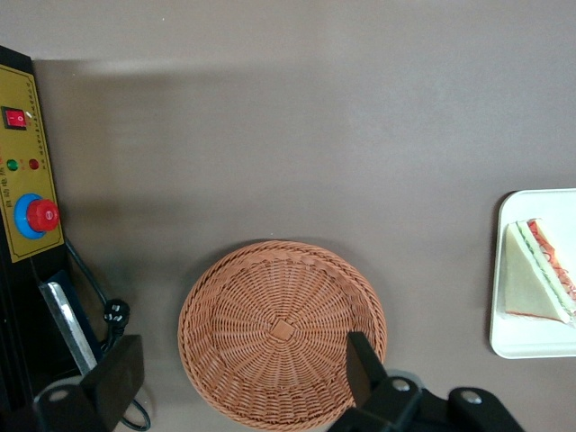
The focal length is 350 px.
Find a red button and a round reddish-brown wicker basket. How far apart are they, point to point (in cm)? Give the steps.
Red button: pixel (31, 216), depth ≈ 42.8 cm
Round reddish-brown wicker basket: pixel (282, 328), depth ≈ 53.3 cm
Gap in the image plane ≈ 35.1 cm
Depth gap = 53.3 - 42.8 = 10.5 cm
Distance = sqrt(gap in the image plane^2 + depth gap^2) = sqrt(35.1^2 + 10.5^2) = 36.6 cm
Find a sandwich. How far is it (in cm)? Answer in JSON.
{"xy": [536, 272], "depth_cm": 46.6}
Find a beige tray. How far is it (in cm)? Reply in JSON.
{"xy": [522, 342], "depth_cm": 54.8}
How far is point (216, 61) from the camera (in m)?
0.472
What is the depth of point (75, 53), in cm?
47.0
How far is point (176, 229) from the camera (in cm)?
51.4
